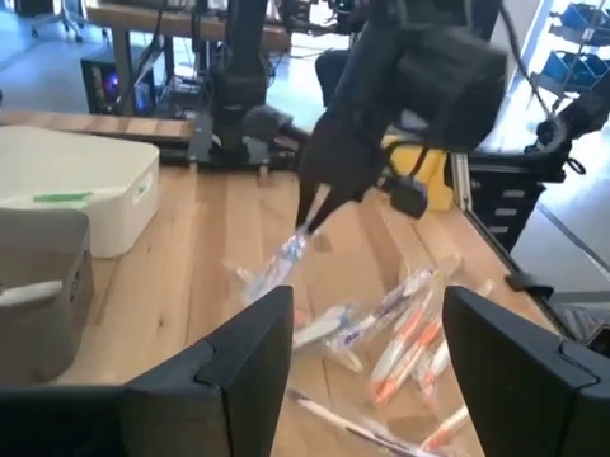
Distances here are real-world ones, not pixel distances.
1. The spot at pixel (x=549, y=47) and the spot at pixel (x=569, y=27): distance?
0.218 meters.
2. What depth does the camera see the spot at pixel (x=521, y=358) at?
0.068 meters.
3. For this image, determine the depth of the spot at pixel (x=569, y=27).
3.521 meters.
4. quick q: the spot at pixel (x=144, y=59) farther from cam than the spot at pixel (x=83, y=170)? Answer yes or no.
Yes.
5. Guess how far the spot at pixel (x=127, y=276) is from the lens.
0.449 meters.
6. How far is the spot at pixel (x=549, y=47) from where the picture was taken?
3.653 meters.
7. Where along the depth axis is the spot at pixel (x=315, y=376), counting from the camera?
0.364 meters.
